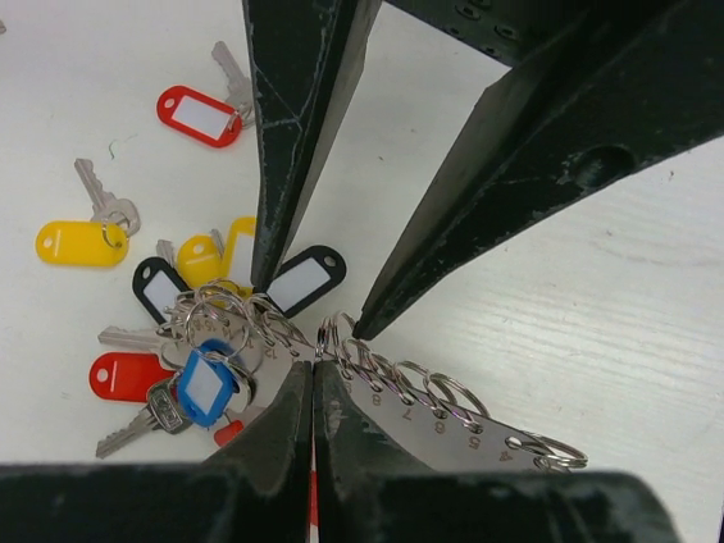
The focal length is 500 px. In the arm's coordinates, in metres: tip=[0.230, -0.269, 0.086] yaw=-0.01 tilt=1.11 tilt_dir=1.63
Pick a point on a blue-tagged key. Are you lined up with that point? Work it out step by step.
Blue-tagged key: at (206, 387)
Going straight down, the gripper lands at: (339, 386)
Gap right in the picture ≈ -0.041 m
Gap up in the picture ≈ -0.002 m
Picture right, in the arm's axes = (cos(yaw), sin(yaw)) = (cos(-0.01), sin(-0.01)) = (1.000, -0.010)
Picture up, in the arm's axes = (-sin(yaw), cos(yaw)) = (0.010, 1.000)
Move = gap right * picture right + gap up * picture up = -0.041 * (1.000, -0.010) + (-0.002) * (0.010, 1.000) = (-0.041, -0.002) m
New position = tip + move = (0.230, -0.269) + (-0.041, -0.002) = (0.189, -0.271) m
Distance to move = sqrt((-0.041)^2 + (-0.002)^2) = 0.041 m
Lined up (within 0.02 m)? 0.041 >= 0.02, so no
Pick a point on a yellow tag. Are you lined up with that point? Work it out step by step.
Yellow tag: at (199, 256)
Going straight down, the gripper lands at: (339, 386)
Gap right in the picture ≈ -0.065 m
Gap up in the picture ≈ 0.061 m
Picture right, in the arm's axes = (cos(yaw), sin(yaw)) = (cos(-0.01), sin(-0.01)) = (1.000, -0.010)
Picture up, in the arm's axes = (-sin(yaw), cos(yaw)) = (0.010, 1.000)
Move = gap right * picture right + gap up * picture up = -0.065 * (1.000, -0.010) + 0.061 * (0.010, 1.000) = (-0.064, 0.062) m
New position = tip + move = (0.230, -0.269) + (-0.064, 0.062) = (0.166, -0.207) m
Distance to move = sqrt((-0.064)^2 + 0.062^2) = 0.089 m
Lined up (within 0.02 m)? 0.089 >= 0.02, so no
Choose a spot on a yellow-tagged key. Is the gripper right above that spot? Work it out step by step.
Yellow-tagged key: at (87, 243)
Going straight down, the gripper lands at: (339, 386)
Gap right in the picture ≈ -0.120 m
Gap up in the picture ≈ 0.070 m
Picture right, in the arm's axes = (cos(yaw), sin(yaw)) = (cos(-0.01), sin(-0.01)) = (1.000, -0.010)
Picture up, in the arm's axes = (-sin(yaw), cos(yaw)) = (0.010, 1.000)
Move = gap right * picture right + gap up * picture up = -0.120 * (1.000, -0.010) + 0.070 * (0.010, 1.000) = (-0.119, 0.071) m
New position = tip + move = (0.230, -0.269) + (-0.119, 0.071) = (0.111, -0.198) m
Distance to move = sqrt((-0.119)^2 + 0.071^2) = 0.139 m
Lined up (within 0.02 m)? 0.139 >= 0.02, so no
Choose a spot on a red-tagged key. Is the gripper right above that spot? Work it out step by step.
Red-tagged key: at (190, 112)
Going straight down, the gripper lands at: (339, 386)
Gap right in the picture ≈ -0.072 m
Gap up in the picture ≈ 0.137 m
Picture right, in the arm's axes = (cos(yaw), sin(yaw)) = (cos(-0.01), sin(-0.01)) = (1.000, -0.010)
Picture up, in the arm's axes = (-sin(yaw), cos(yaw)) = (0.010, 1.000)
Move = gap right * picture right + gap up * picture up = -0.072 * (1.000, -0.010) + 0.137 * (0.010, 1.000) = (-0.071, 0.138) m
New position = tip + move = (0.230, -0.269) + (-0.071, 0.138) = (0.159, -0.131) m
Distance to move = sqrt((-0.071)^2 + 0.138^2) = 0.155 m
Lined up (within 0.02 m)? 0.155 >= 0.02, so no
